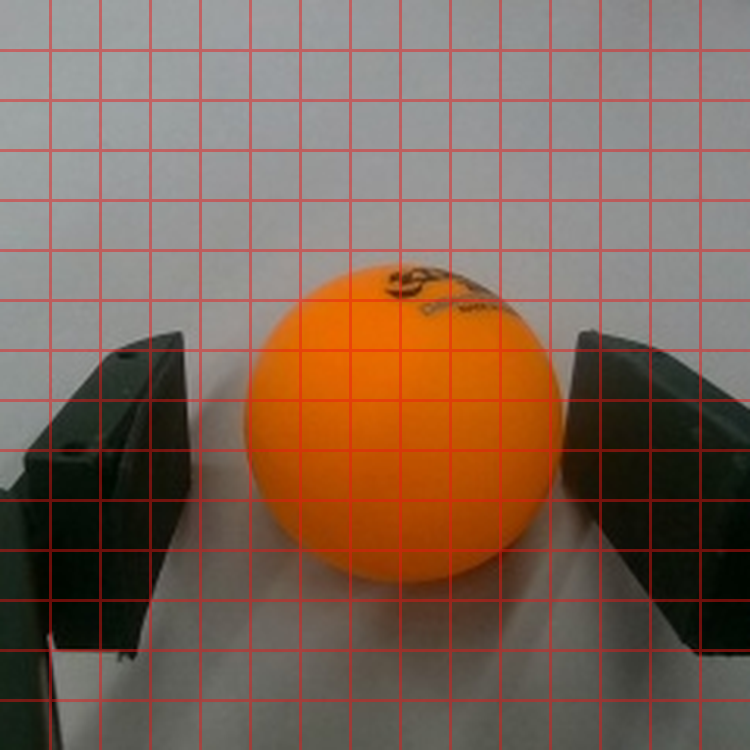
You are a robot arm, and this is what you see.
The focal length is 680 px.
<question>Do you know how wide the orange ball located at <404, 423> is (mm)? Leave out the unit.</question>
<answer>37</answer>
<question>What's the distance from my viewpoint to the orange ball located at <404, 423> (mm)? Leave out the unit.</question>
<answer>71</answer>
